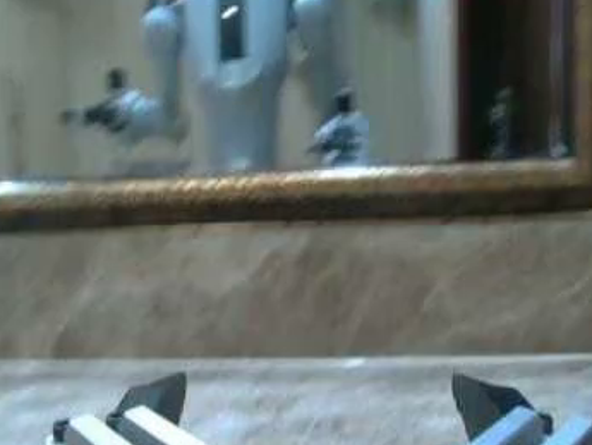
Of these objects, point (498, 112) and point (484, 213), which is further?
point (498, 112)

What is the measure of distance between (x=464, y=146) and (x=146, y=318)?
1182mm

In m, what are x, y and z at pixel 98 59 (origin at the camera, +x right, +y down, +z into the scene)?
(-0.943, -0.584, 2.650)

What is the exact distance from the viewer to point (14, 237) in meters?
0.71

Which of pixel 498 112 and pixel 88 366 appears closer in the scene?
pixel 88 366

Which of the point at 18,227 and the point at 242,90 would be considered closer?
the point at 18,227

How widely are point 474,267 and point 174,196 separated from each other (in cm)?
36.2

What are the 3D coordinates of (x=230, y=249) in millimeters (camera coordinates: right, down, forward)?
(-80, 25, 685)

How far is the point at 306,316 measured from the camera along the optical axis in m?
0.68

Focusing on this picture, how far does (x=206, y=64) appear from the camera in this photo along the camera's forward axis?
4.571ft

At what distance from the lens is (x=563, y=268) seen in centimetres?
64.3

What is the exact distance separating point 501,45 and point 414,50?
1085 millimetres

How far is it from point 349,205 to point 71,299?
36.3 centimetres

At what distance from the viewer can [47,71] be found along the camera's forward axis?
257.8 cm

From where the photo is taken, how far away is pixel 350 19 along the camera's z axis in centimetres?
263.2

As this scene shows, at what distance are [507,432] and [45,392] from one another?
2.037ft

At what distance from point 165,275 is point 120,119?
694 millimetres

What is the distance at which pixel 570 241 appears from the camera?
2.100 feet

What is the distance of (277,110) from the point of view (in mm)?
1477

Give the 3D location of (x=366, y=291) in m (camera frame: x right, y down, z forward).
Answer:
(0.084, 0.061, 0.671)

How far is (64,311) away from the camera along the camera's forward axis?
28.01 inches
